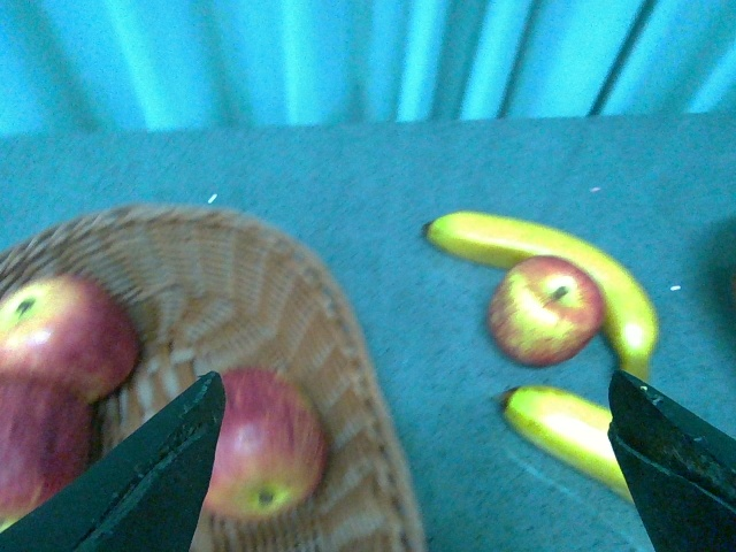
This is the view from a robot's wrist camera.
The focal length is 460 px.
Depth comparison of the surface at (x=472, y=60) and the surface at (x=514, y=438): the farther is the surface at (x=472, y=60).
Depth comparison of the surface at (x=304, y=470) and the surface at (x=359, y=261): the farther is the surface at (x=359, y=261).
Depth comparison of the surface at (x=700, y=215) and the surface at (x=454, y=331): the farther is the surface at (x=700, y=215).
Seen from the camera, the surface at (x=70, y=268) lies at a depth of 28.7 cm.
